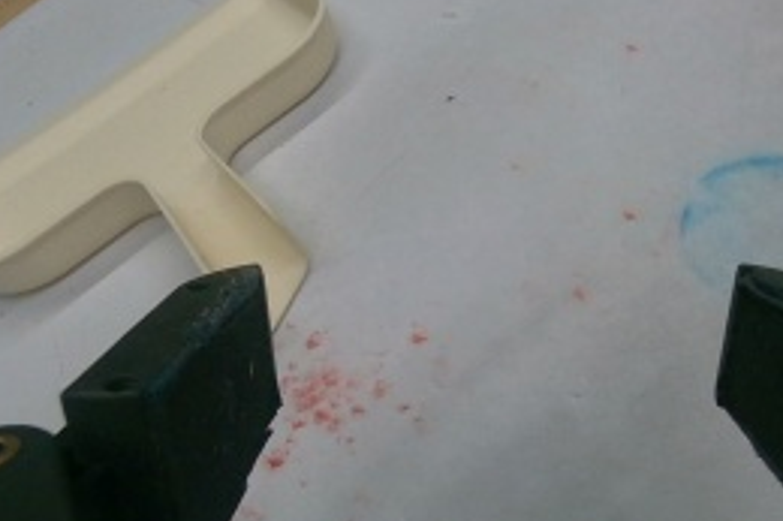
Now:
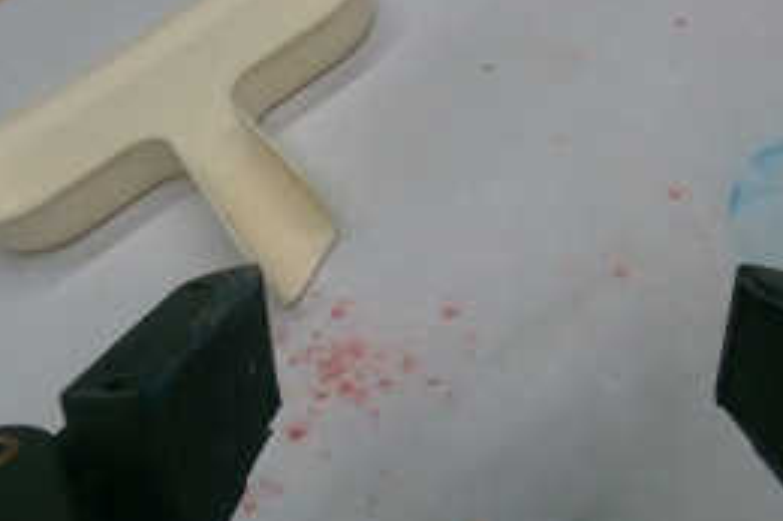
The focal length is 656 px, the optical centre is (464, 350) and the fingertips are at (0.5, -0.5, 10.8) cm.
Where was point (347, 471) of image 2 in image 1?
[325, 497]
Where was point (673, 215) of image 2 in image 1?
[627, 236]
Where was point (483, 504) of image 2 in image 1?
out of view
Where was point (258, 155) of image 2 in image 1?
[229, 193]
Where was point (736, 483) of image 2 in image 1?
[695, 494]
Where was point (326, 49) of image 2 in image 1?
[294, 85]
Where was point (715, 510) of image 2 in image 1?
out of view
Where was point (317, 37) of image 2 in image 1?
[286, 74]
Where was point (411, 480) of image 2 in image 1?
[385, 503]
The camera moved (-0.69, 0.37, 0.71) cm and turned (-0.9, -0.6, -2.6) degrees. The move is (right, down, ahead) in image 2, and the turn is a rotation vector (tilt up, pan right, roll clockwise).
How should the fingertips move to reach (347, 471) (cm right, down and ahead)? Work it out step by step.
In image 1: (325, 497)
Lens distortion: small
Corrected for the turn = (325, 497) rotated by (0.9, 0.6, 2.6) degrees = (326, 480)
Parallax in x = 326 - 347 = -21 px
Pixels from centre = 326 - 464 = -138 px
Depth = (focal length · move right - pixels from centre · move ahead) / parallax = (656 · (-0.69) - (-138) · 0.71) / (-21) = (-452.64 - (-97.98)) / (-21) = -354.66 / (-21) = 16.9 cm
Right of the camera = (x - centre x) · depth / focal length = (347 - 464) · 16.9 / 656 = -3.0 cm
Down from the camera = (y - centre y) · depth / focal length = (471 - 350) · 16.9 / 656 = 3.1 cm
Offset = (right, down, depth) - fingertips = (-3.0, 3.1, 16.9) - (0.5, -0.5, 10.8) = (-3.5, 3.6, 6.1) cm
Would closing now pinch that exact spot? no
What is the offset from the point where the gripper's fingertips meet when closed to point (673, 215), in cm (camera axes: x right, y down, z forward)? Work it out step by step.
In image 1: (627, 236)
Lens distortion: small
Corrected for the turn = (627, 236) rotated by (0.9, 0.6, 2.6) degrees = (640, 233)
Parallax in x = 640 - 673 = -33 px
Pixels from centre = 640 - 464 = 176 px
Depth = (focal length · move right - pixels from centre · move ahead) / parallax = (656 · (-0.69) - 176 · 0.71) / (-33) = (-452.64 - 124.96) / (-33) = -577.6 / (-33) = 17.5 cm
Right of the camera = (x - centre x) · depth / focal length = (673 - 464) · 17.5 / 656 = 5.6 cm
Down from the camera = (y - centre y) · depth / focal length = (215 - 350) · 17.5 / 656 = -3.6 cm
Offset = (right, down, depth) - fingertips = (5.6, -3.6, 17.5) - (0.5, -0.5, 10.8) = (5.1, -3.1, 6.7) cm
Would closing now pinch that exact spot? no
